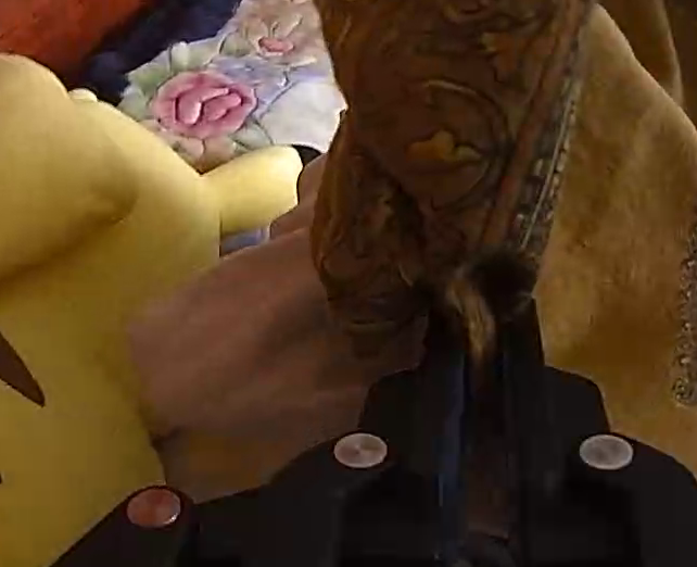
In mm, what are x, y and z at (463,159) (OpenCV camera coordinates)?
(17, -19, 101)

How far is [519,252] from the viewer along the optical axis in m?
0.103

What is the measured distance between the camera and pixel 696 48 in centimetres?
13.6

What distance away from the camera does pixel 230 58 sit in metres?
0.660

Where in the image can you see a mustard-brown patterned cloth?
[611,38]

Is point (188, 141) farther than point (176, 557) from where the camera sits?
Yes

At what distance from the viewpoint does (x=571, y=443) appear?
0.080 metres

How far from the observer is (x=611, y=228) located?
0.420 ft

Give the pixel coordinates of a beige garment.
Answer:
[242, 342]

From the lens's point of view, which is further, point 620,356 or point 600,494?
point 620,356

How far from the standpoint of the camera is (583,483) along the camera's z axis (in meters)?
0.073

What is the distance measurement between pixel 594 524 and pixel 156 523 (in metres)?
0.049

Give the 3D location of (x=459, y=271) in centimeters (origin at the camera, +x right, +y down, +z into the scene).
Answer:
(1.7, -0.2, 10.5)

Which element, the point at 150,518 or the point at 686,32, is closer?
the point at 150,518

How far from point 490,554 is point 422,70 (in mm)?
106

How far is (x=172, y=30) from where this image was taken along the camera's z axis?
0.691 meters

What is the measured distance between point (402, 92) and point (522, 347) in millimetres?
43

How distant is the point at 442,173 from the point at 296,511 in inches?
2.21

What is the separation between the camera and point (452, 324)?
105 millimetres
